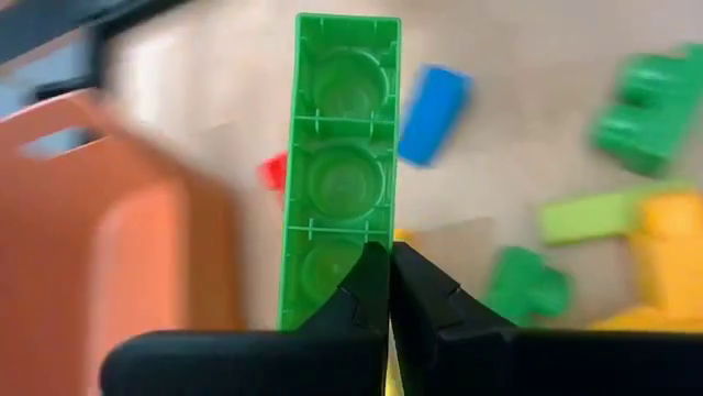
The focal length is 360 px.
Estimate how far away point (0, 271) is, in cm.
25.9
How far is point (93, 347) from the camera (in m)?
0.293
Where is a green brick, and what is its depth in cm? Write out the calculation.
Pixel: (343, 158)
Endpoints: (288, 170), (394, 177)
Size in pixels = sqrt((394 - 288)^2 + (177 - 170)^2) = 106 px
Physical size ≈ 3.4 cm
Distance = focal length * physical size / size in pixels = 360 * 3.4 / 106 = 11.5 cm
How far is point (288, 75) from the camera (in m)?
0.302
